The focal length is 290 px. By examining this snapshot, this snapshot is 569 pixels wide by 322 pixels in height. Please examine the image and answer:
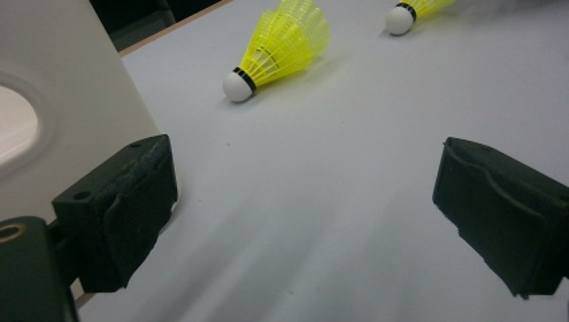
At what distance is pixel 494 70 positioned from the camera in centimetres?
23.6

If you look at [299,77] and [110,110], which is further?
[299,77]

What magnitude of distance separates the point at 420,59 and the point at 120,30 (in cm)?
178.6

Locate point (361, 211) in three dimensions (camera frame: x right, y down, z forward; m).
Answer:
(0.042, 0.028, 0.160)

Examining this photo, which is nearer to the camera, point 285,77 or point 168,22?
point 285,77

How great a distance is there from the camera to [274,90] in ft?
0.90

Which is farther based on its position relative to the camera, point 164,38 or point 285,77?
point 164,38

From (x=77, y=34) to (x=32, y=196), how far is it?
6.8 centimetres

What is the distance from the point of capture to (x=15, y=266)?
0.05 meters

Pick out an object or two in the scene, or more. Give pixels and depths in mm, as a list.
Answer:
- white plastic bin (66, 86): 116 mm

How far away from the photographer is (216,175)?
202mm

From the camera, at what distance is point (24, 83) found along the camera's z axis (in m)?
0.10

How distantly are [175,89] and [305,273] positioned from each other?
0.822 ft

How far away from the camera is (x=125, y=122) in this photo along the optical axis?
144mm

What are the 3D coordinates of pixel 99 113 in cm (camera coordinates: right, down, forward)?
(-8.3, -2.2, 13.1)

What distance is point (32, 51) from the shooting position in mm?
105

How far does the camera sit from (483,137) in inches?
7.27
